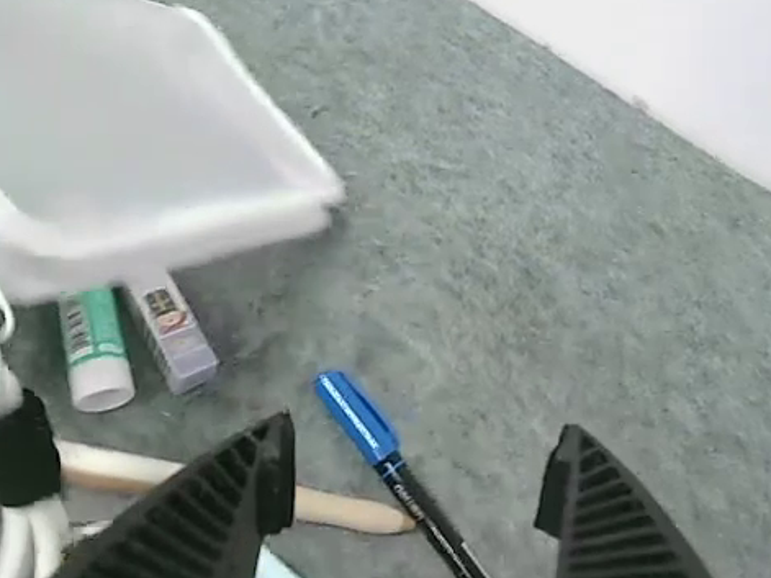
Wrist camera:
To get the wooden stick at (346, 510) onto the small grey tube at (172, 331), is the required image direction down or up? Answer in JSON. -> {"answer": "up"}
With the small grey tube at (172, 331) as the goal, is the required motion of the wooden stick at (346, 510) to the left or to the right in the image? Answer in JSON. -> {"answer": "left"}
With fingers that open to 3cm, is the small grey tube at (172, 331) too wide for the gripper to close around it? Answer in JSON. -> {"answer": false}
